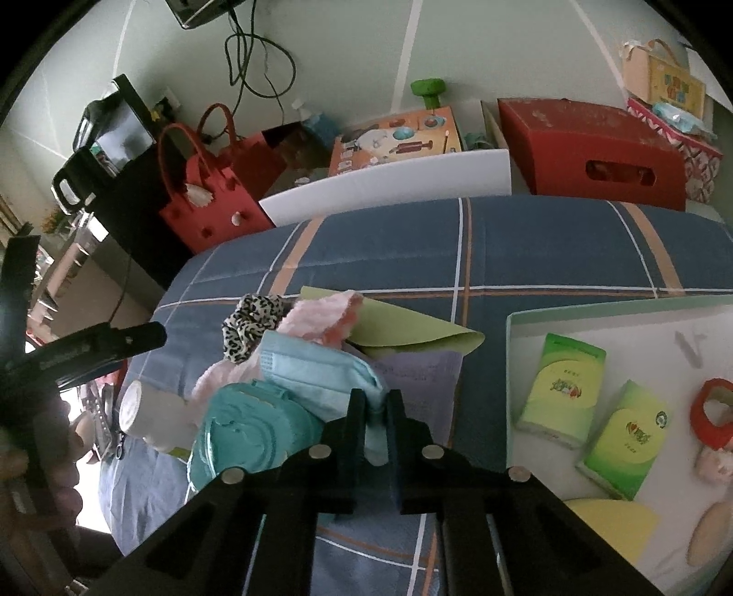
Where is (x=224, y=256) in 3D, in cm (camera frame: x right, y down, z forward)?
(-25.4, -11.5, 43.3)

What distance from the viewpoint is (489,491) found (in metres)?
0.063

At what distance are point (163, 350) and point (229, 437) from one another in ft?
1.067

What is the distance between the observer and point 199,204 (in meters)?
0.468

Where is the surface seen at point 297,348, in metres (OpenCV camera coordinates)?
(-0.040, 0.013, 0.148)

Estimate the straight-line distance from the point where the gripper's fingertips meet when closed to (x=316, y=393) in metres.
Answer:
0.030

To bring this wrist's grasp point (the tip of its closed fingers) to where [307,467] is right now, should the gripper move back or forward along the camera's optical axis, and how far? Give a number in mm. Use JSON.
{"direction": "back", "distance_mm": 59}

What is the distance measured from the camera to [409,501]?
0.206 feet

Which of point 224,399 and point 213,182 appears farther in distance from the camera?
point 213,182

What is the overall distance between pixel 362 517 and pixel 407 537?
3.4 centimetres

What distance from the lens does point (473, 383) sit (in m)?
0.186

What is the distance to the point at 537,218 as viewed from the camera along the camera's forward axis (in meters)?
0.249

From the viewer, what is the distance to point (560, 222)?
23.6 cm

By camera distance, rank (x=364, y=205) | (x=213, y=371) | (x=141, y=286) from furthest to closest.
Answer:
(x=141, y=286) > (x=364, y=205) > (x=213, y=371)

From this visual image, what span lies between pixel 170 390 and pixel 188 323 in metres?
0.106

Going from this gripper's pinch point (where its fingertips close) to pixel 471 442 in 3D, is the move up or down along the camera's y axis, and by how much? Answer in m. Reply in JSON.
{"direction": "down", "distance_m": 0.041}

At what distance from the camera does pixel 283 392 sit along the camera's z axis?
0.143 m

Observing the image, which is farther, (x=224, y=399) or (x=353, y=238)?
(x=353, y=238)

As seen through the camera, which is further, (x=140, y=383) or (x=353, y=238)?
(x=353, y=238)

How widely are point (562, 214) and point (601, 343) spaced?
164 mm

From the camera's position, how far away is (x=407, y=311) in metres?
0.227

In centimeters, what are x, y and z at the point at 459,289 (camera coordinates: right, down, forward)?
(7.6, -3.0, 23.3)

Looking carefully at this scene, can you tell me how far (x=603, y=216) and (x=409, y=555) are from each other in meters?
0.368

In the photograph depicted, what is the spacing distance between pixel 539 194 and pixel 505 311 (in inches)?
10.32

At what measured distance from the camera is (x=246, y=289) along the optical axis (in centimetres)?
34.6

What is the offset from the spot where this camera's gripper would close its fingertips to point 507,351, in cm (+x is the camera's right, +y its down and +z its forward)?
(8.3, -1.9, 3.0)

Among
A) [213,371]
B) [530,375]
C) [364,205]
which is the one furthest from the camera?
[364,205]
